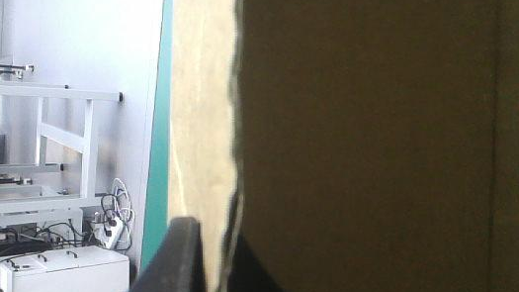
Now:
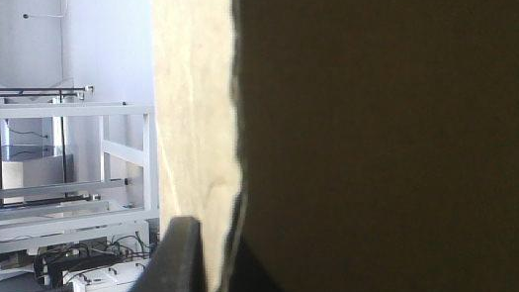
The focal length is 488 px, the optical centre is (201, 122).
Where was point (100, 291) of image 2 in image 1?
[28, 278]
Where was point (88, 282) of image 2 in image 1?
[16, 268]
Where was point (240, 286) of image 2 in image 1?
on the gripper
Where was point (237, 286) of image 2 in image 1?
on the gripper
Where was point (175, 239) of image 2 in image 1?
on the gripper
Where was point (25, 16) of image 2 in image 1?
out of view
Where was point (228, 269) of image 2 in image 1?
on the gripper
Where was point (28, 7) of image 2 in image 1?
out of view
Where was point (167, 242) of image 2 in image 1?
on the gripper
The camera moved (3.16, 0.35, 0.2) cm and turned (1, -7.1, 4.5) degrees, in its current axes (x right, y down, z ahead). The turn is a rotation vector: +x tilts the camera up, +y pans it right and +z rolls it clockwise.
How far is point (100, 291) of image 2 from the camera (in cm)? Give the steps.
In image 1: (28, 278)
Lens distortion: small
With the camera's turn undone = (28, 278) rotated by (-1, 7.1, -4.5) degrees = (105, 292)
Shift in x = 105 - 100 = 5 px, too small to triangulate
Depth ~ 290.3 cm
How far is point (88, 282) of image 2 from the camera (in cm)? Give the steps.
In image 1: (16, 268)
Lens distortion: small
With the camera's turn undone = (16, 268) rotated by (-1, 7.1, -4.5) degrees = (93, 283)
Shift in x = 93 - 88 = 5 px, too small to triangulate
Depth ~ 293.3 cm
